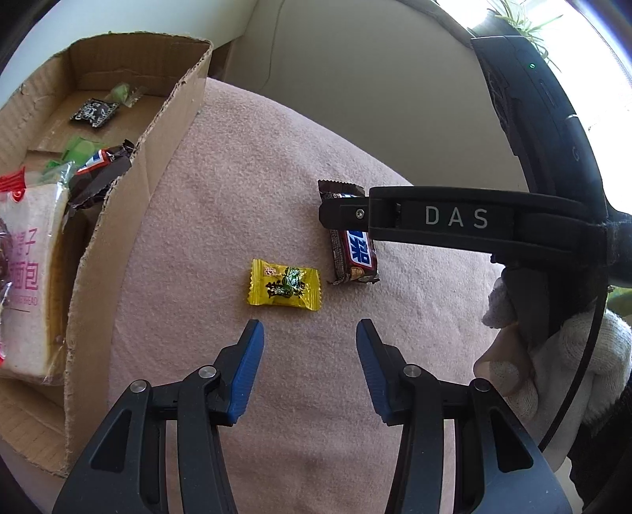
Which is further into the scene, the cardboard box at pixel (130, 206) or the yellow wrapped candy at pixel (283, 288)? The yellow wrapped candy
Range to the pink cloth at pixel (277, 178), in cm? Roughly 16.5 centimeters
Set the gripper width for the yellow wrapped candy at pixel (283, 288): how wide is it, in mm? Roughly 24 millimeters
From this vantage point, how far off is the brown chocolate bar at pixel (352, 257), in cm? Roughly 15.3 centimeters
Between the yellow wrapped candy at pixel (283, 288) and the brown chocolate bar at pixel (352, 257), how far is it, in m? Roughly 0.048 meters
